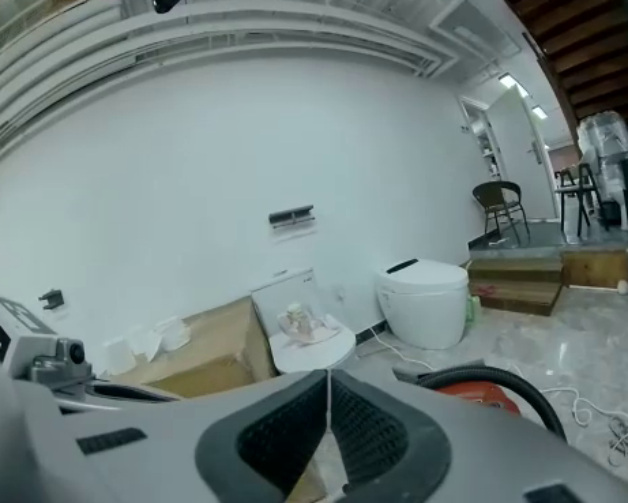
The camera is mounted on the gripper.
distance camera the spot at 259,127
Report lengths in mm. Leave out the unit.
1369
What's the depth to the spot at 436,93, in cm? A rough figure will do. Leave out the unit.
206
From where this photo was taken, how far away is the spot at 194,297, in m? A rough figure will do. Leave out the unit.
1.17
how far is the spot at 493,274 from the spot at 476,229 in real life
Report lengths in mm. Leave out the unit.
830
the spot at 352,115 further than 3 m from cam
No.
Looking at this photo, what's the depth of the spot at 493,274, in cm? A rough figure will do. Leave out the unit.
142
